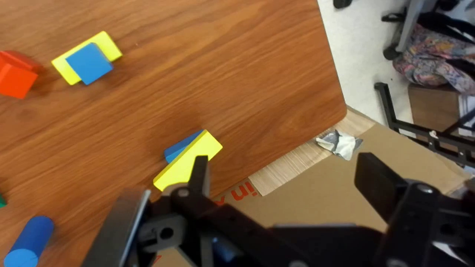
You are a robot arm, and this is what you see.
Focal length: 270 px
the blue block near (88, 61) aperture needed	30 millimeters
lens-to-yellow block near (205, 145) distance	318 millimeters
